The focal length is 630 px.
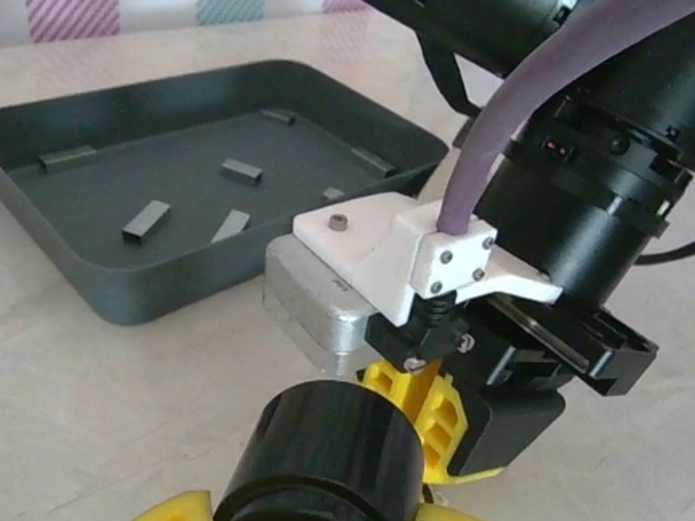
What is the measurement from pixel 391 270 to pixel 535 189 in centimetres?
7.8

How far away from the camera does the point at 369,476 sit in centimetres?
7.5

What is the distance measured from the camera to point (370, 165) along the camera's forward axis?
18.89 inches

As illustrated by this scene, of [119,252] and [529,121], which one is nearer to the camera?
[529,121]

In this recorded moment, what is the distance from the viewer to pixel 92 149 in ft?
1.39

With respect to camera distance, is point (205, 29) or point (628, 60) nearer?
point (628, 60)

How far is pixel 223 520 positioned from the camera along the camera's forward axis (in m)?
0.07

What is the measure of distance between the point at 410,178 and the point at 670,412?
0.20 meters

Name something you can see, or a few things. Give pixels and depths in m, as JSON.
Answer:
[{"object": "stapler", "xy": [319, 459], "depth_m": 0.075}, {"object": "tray", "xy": [127, 290], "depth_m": 0.293}]

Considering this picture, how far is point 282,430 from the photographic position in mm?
82

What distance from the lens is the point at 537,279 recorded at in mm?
191

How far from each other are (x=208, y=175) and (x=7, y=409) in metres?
0.22

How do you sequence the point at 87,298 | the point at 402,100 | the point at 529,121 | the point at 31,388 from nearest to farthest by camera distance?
the point at 529,121 < the point at 31,388 < the point at 87,298 < the point at 402,100

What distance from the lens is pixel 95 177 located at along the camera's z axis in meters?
0.41

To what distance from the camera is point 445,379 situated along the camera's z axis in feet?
0.71

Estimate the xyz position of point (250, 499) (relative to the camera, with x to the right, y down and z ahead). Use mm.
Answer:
(-12, 29, 74)

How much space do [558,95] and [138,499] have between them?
0.696ft

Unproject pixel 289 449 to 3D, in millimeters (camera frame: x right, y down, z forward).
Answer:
(-7, 24, 77)
